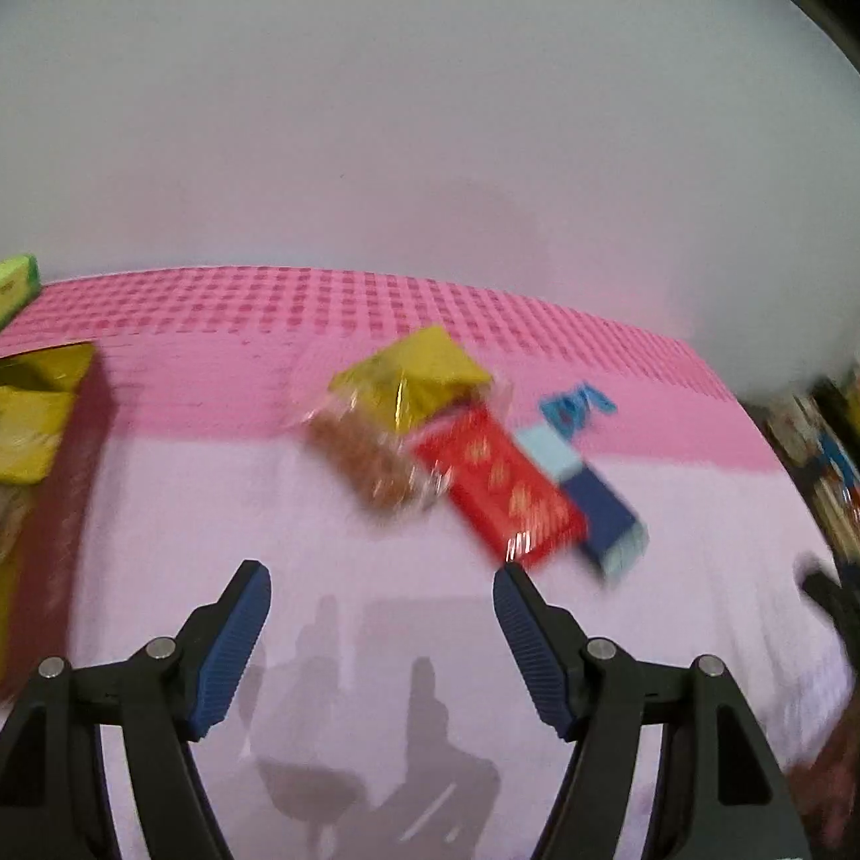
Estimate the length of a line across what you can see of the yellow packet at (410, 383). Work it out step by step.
Real size ~ 6.3 cm
Edges: (390, 344), (430, 420)
Apparent size = sqrt((430 - 390)**2 + (420 - 344)**2) = 86 px
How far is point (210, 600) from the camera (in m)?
0.176
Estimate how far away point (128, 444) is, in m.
0.233
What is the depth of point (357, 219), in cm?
41.8
